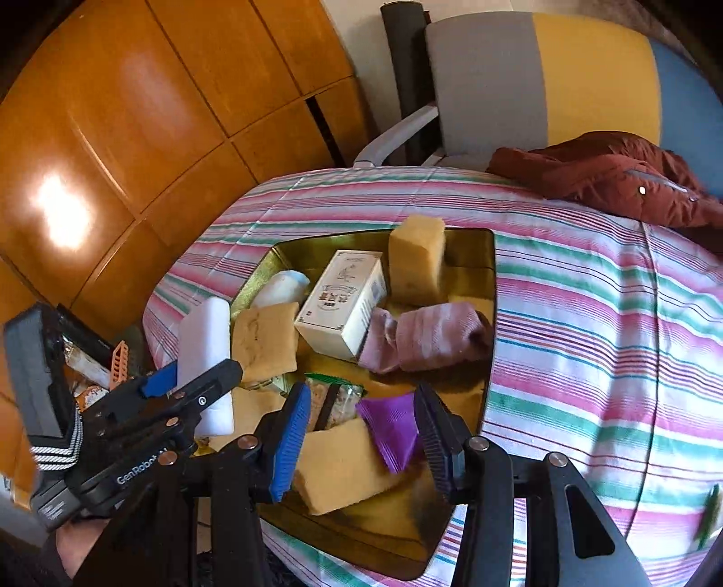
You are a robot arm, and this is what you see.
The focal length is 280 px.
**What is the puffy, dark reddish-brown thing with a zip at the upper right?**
It looks like a jacket.

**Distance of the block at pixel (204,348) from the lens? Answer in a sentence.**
The camera sees the block at pixel (204,348) at a depth of 16.2cm.

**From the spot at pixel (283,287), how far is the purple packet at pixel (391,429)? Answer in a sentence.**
Between the spot at pixel (283,287) and the purple packet at pixel (391,429), the distance is 19.2cm.

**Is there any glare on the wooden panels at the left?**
Yes, a bright patch of light reflects off the shiny wood.

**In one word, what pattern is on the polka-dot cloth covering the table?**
Striped

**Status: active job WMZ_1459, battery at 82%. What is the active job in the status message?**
WMZ_1459

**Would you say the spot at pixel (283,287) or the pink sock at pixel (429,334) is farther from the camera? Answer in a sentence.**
Depth comparison of the spot at pixel (283,287) and the pink sock at pixel (429,334): the farther is the spot at pixel (283,287).

